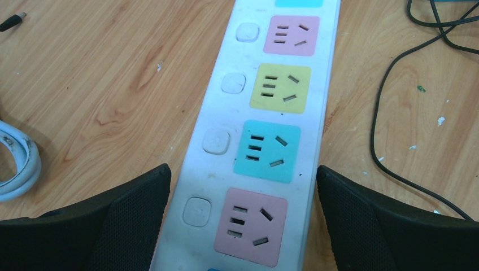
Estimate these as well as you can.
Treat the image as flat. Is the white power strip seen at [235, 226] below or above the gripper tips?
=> below
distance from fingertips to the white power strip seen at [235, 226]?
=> 3.7cm
